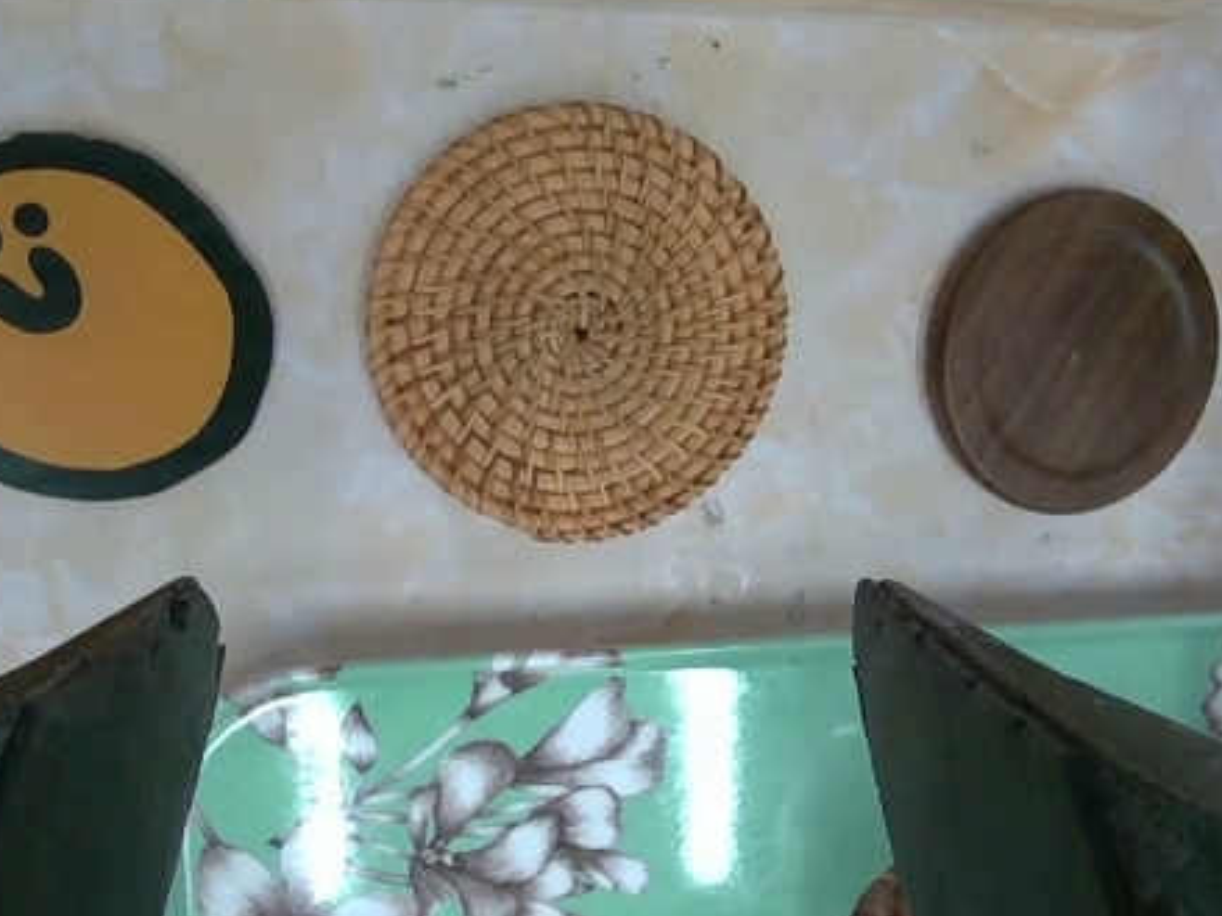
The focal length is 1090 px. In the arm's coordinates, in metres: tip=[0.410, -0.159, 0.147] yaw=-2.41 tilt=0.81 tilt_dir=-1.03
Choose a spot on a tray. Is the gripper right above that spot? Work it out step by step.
Tray: pixel (499, 895)
Going straight down, the gripper lands at: (442, 506)
Error right in the picture: about 0.014 m
Error up in the picture: about -0.105 m
Picture right, in the arm's axes = (cos(yaw), sin(yaw)) = (cos(-2.41), sin(-2.41)) = (-0.744, -0.668)
Picture up, in the arm's axes = (-sin(yaw), cos(yaw)) = (0.668, -0.744)
Move = error right * picture right + error up * picture up = 0.014 * (-0.744, -0.668) + (-0.105) * (0.668, -0.744) = (-0.081, 0.069) m
Target = tip + move = (0.410, -0.159) + (-0.081, 0.069) = (0.329, -0.090) m
Length of the move = sqrt((-0.081)^2 + 0.069^2) = 0.106 m
Lined up (within 0.02 m)? 0.106 >= 0.02, so no
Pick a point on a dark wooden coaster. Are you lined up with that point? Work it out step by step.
Dark wooden coaster: pixel (1075, 324)
Going straight down, the gripper lands at: (442, 506)
Error right in the picture: about 0.176 m
Error up in the picture: about 0.046 m
Picture right, in the arm's axes = (cos(yaw), sin(yaw)) = (cos(-2.41), sin(-2.41)) = (-0.744, -0.668)
Picture up, in the arm's axes = (-sin(yaw), cos(yaw)) = (0.668, -0.744)
Move = error right * picture right + error up * picture up = 0.176 * (-0.744, -0.668) + 0.046 * (0.668, -0.744) = (-0.100, -0.152) m
Target = tip + move = (0.410, -0.159) + (-0.100, -0.152) = (0.310, -0.311) m
Length of the move = sqrt((-0.100)^2 + (-0.152)^2) = 0.182 m
Lined up (within 0.02 m)? 0.182 >= 0.02, so no
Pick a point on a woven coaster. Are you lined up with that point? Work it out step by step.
Woven coaster: pixel (574, 302)
Going straight down, the gripper lands at: (442, 506)
Error right in the picture: about 0.033 m
Error up in the picture: about 0.051 m
Picture right, in the arm's axes = (cos(yaw), sin(yaw)) = (cos(-2.41), sin(-2.41)) = (-0.744, -0.668)
Picture up, in the arm's axes = (-sin(yaw), cos(yaw)) = (0.668, -0.744)
Move = error right * picture right + error up * picture up = 0.033 * (-0.744, -0.668) + 0.051 * (0.668, -0.744) = (0.010, -0.060) m
Target = tip + move = (0.410, -0.159) + (0.010, -0.060) = (0.420, -0.219) m
Length of the move = sqrt(0.010^2 + (-0.060)^2) = 0.061 m
Lined up (within 0.02 m)? 0.061 >= 0.02, so no
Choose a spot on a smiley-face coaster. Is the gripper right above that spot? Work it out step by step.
Smiley-face coaster: pixel (65, 324)
Going straight down, the gripper lands at: (442, 506)
Error right in the picture: about -0.087 m
Error up in the picture: about 0.045 m
Picture right, in the arm's axes = (cos(yaw), sin(yaw)) = (cos(-2.41), sin(-2.41)) = (-0.744, -0.668)
Picture up, in the arm's axes = (-sin(yaw), cos(yaw)) = (0.668, -0.744)
Move = error right * picture right + error up * picture up = -0.087 * (-0.744, -0.668) + 0.045 * (0.668, -0.744) = (0.095, 0.025) m
Target = tip + move = (0.410, -0.159) + (0.095, 0.025) = (0.505, -0.134) m
Length of the move = sqrt(0.095^2 + 0.025^2) = 0.098 m
Lined up (within 0.02 m)? 0.098 >= 0.02, so no
